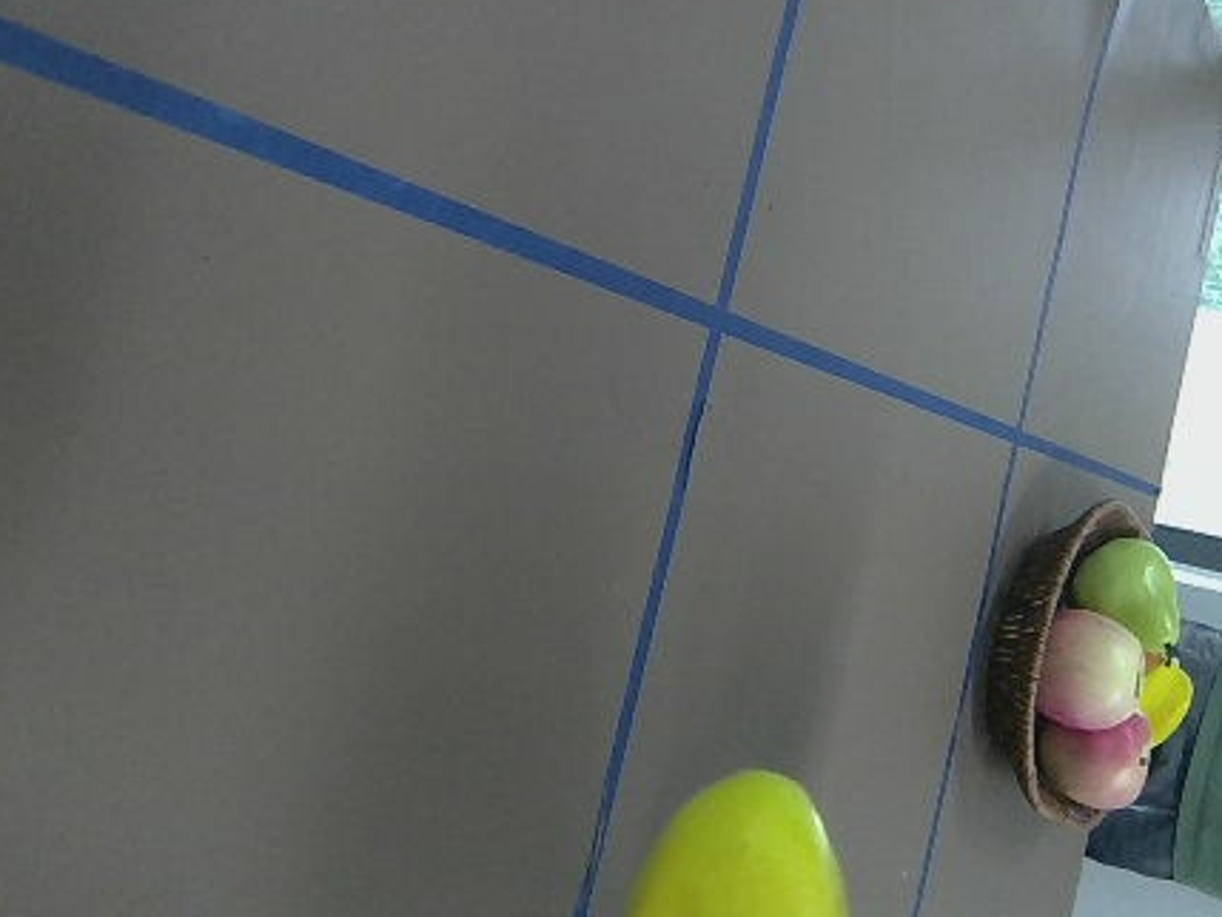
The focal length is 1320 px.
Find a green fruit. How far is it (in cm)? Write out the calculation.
Pixel: (1123, 579)
Edges: (1086, 556), (1180, 615)
Apparent size = sqrt((1180 - 1086)^2 + (615 - 556)^2) = 111 px
Real size ≈ 7.8 cm
Depth = focal length * real size / apparent size = 1320 * 7.8 / 111 = 92.8 cm
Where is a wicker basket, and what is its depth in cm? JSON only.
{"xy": [1035, 593], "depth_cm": 90.6}
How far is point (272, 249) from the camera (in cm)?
38.2
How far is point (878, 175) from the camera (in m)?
0.68
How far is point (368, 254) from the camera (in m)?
0.41
